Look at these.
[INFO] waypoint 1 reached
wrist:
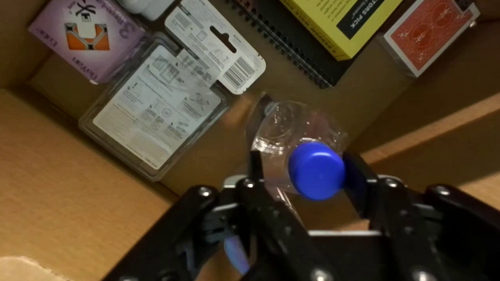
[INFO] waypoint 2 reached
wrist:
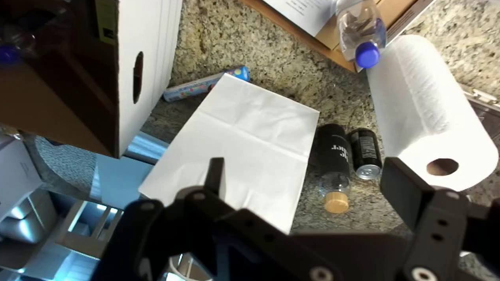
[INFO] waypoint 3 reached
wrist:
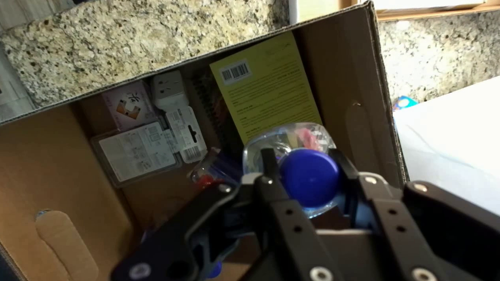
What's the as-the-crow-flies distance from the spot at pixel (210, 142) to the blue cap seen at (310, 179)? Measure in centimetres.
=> 38.9
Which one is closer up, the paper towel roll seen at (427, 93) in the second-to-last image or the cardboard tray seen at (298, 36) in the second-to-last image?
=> paper towel roll
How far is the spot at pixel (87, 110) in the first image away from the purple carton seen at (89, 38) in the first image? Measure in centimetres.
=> 8.2
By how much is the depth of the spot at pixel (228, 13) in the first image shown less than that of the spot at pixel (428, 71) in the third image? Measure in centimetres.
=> 25.6
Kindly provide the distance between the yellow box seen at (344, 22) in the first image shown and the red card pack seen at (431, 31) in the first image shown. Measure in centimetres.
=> 11.1
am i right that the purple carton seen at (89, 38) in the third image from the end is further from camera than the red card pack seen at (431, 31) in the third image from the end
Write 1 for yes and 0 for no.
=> 0
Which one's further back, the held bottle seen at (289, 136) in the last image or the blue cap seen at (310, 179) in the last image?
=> held bottle
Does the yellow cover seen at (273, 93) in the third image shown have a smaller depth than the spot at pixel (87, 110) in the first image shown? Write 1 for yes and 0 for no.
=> 0
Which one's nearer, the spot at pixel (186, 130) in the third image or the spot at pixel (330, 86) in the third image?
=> spot at pixel (330, 86) in the third image
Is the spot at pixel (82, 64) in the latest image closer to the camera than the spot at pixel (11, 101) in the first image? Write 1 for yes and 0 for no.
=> 0
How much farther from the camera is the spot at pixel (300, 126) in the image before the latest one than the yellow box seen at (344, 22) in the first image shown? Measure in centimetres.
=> 31.7
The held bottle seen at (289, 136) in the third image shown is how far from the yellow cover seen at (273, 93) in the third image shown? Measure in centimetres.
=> 29.8
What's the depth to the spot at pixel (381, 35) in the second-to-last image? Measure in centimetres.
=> 40.8
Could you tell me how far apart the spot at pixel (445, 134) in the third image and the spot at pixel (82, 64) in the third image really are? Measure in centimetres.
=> 55.9
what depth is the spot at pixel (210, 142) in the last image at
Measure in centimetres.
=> 51.9
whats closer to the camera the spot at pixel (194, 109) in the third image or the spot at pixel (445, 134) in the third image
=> spot at pixel (445, 134) in the third image
